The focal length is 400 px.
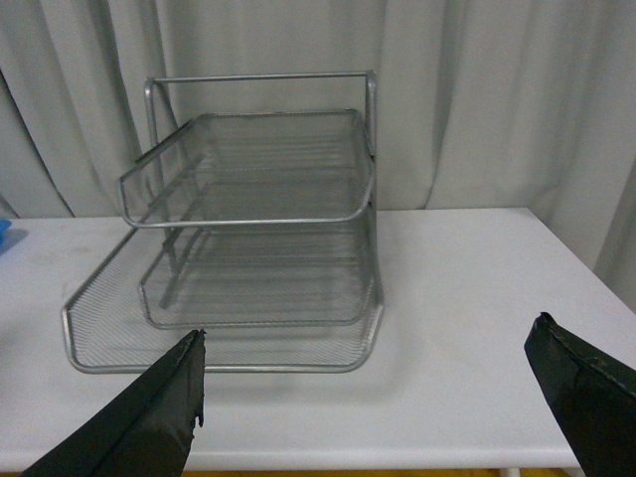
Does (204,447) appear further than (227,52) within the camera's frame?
No

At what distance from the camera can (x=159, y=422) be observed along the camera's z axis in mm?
76

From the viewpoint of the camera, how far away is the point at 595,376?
76mm

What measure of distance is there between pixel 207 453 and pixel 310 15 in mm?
560

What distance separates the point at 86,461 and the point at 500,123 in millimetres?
709

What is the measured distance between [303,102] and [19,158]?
50.9cm

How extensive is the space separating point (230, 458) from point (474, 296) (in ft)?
1.20

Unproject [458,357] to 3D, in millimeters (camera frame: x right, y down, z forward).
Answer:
(157, 128, 442)

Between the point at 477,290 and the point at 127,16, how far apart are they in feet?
2.07

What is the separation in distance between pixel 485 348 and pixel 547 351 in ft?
1.31

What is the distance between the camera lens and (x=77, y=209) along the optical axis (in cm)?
75.4

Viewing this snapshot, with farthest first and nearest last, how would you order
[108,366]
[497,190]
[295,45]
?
[497,190] > [295,45] > [108,366]

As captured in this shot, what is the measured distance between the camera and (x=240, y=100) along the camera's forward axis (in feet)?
2.07

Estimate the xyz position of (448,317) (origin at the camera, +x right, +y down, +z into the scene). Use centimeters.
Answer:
(16.5, 9.4, 50.1)

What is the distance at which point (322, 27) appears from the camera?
57.5cm

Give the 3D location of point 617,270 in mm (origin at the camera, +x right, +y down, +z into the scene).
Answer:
(508, 47, 665)

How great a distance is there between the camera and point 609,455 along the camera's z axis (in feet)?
0.25

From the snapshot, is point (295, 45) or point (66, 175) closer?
point (295, 45)

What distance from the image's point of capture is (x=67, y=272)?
59.8cm

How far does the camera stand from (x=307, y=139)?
2.184 ft

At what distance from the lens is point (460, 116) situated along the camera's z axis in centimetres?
64.9

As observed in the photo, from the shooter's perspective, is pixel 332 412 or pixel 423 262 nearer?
pixel 332 412

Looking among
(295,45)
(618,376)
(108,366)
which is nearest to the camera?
(618,376)
